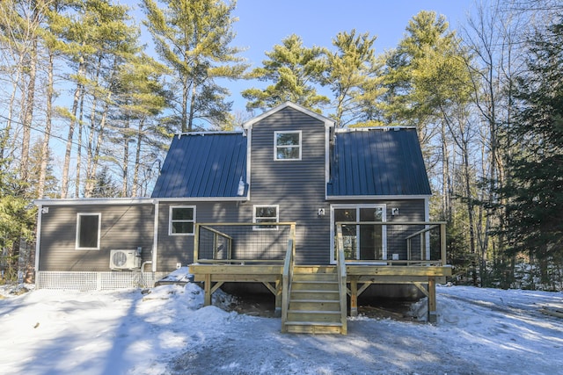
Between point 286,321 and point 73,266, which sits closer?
point 286,321

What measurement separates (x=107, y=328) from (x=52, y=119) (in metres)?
16.0

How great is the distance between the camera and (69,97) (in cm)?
1869

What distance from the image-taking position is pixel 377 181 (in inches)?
414

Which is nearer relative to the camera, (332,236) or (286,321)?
(286,321)

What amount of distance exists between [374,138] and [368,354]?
832 cm

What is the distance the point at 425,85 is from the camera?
17.7 m

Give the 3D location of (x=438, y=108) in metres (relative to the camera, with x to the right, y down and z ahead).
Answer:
(8.29, -4.18, 19.25)

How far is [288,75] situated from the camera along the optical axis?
20.4m

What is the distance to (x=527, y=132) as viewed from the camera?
8984mm

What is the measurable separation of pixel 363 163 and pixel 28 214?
1218 cm

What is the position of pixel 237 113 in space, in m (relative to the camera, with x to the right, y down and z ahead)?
(-3.51, -5.84, 28.84)

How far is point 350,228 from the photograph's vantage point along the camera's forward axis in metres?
10.3

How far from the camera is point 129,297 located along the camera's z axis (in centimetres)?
815

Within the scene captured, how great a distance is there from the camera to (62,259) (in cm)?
1165

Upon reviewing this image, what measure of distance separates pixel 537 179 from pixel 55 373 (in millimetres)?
9607

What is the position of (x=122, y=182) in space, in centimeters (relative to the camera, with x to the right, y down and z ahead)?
(-1043, -35, 2397)

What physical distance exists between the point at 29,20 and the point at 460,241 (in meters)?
20.1

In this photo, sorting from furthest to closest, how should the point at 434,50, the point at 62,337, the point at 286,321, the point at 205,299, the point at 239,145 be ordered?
the point at 434,50, the point at 239,145, the point at 205,299, the point at 286,321, the point at 62,337

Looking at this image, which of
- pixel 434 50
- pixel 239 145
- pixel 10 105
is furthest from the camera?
pixel 434 50

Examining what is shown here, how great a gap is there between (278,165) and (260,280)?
444 centimetres

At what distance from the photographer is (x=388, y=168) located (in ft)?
35.7

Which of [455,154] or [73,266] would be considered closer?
[73,266]
